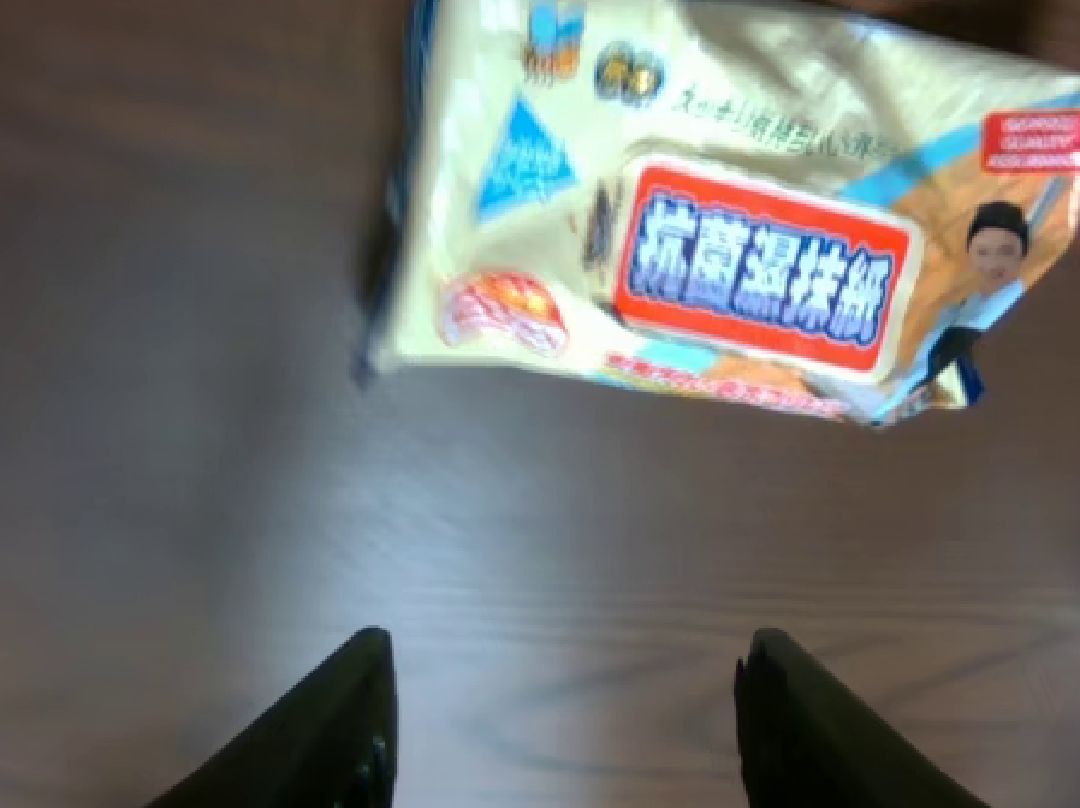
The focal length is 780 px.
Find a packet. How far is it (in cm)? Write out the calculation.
Pixel: (744, 191)
Edge pixels: (410, 153), (1065, 244)
Size in the image = sqrt((1065 - 410)**2 + (244 - 153)**2) = 661 px
Real size ~ 18.8 cm
Depth = focal length * real size / size in the image = 780 * 18.8 / 661 = 22.2 cm
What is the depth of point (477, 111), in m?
0.189
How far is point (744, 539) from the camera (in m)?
0.309
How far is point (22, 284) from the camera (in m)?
0.218
